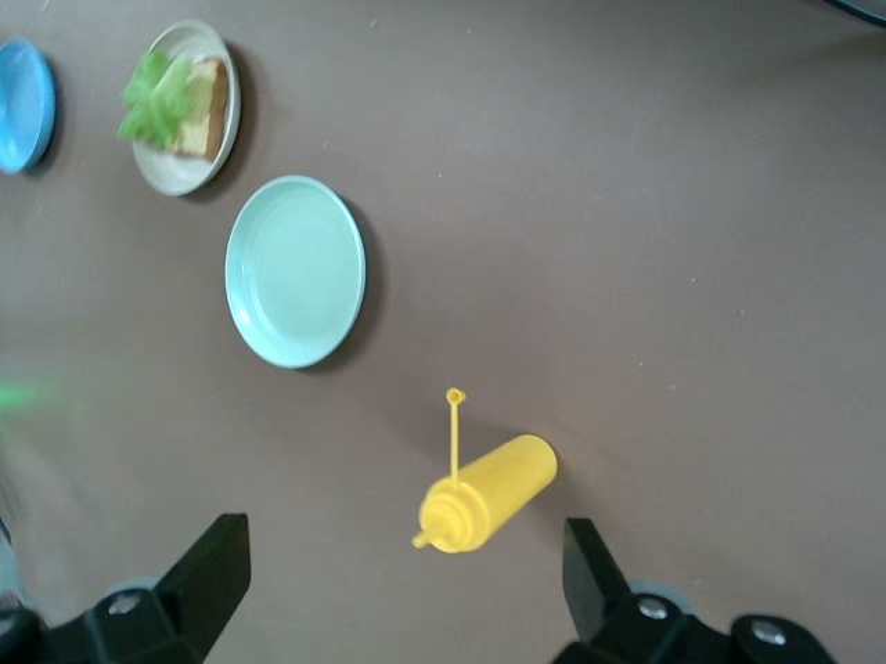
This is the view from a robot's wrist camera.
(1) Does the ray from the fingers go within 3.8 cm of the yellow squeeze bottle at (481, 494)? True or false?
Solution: False
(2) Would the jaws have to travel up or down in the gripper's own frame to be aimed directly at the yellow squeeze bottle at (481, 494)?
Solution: Down
